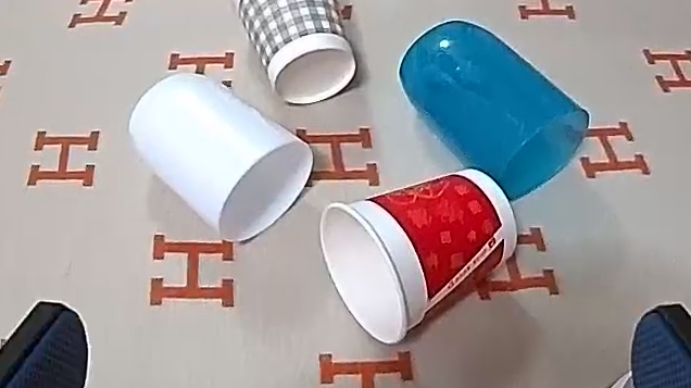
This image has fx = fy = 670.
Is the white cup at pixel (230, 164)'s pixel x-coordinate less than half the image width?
Yes.
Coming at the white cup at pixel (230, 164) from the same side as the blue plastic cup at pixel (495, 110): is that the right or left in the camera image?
Right.
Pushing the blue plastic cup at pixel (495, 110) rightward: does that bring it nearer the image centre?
No.
